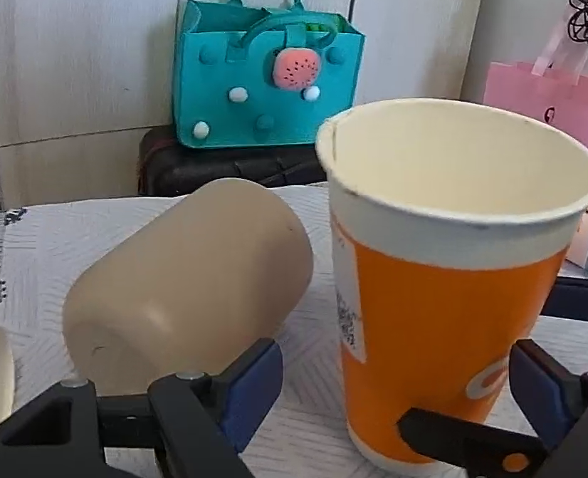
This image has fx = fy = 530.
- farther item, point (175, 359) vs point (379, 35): point (379, 35)
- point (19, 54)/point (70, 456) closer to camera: point (70, 456)
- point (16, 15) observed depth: 731 millimeters
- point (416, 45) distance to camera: 1086 millimeters
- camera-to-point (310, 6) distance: 942 millimeters
